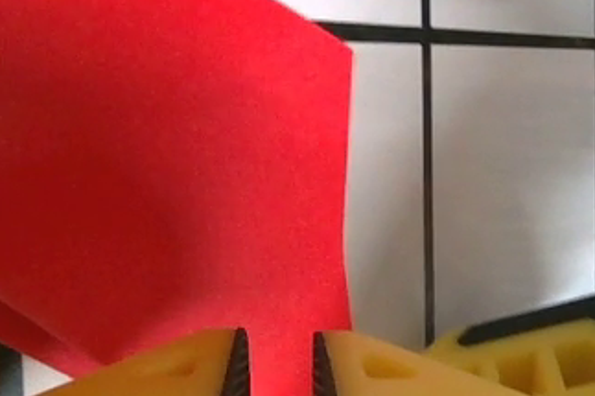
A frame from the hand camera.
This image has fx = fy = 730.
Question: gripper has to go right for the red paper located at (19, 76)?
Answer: no

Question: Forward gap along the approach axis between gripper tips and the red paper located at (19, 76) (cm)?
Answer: about 1.5 centimeters

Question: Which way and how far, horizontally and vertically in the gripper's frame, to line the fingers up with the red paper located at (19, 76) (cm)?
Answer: left by 3.4 centimeters, up by 3.3 centimeters

